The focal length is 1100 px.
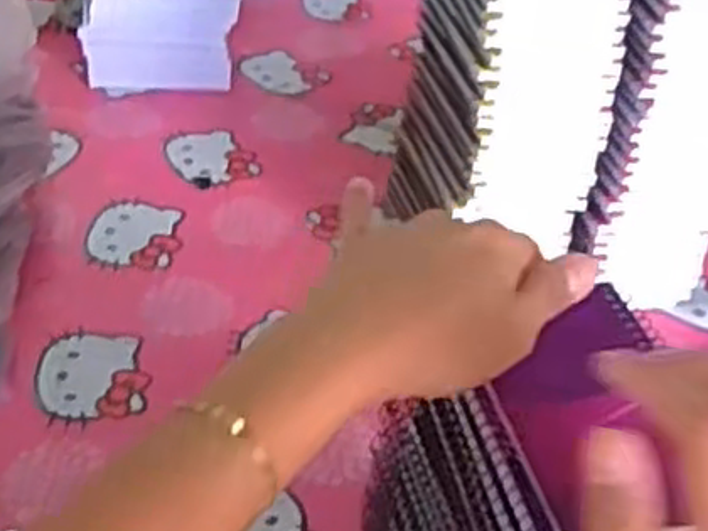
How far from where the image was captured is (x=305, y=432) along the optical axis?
37.9cm

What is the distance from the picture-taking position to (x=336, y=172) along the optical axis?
952 millimetres

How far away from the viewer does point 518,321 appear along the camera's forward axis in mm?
440

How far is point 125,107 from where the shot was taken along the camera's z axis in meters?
1.00

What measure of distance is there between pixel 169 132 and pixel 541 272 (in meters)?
0.58

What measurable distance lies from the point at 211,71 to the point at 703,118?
461 millimetres

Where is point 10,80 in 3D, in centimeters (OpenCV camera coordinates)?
(-24.6, -13.3, 76.8)

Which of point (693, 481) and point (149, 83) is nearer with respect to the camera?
point (693, 481)

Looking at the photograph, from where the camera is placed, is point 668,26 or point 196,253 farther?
point 196,253

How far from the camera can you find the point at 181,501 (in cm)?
35.0

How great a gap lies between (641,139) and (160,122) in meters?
0.44

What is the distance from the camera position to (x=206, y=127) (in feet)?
3.26

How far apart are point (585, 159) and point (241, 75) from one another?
42.6 centimetres

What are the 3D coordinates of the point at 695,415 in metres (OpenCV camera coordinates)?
(0.098, 0.043, 0.333)

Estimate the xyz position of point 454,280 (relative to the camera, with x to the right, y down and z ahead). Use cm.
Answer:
(3.7, 0.5, 42.4)

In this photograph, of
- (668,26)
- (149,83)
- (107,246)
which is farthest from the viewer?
(149,83)

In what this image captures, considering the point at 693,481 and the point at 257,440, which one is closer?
the point at 693,481

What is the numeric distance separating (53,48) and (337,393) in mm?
802

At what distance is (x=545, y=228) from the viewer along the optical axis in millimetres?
795

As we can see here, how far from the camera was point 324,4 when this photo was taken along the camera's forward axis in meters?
1.21

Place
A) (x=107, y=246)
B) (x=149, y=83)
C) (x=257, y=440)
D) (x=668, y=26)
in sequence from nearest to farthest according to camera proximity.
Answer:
(x=257, y=440)
(x=668, y=26)
(x=107, y=246)
(x=149, y=83)

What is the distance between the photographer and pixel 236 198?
909 millimetres

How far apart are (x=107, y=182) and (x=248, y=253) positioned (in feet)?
0.47
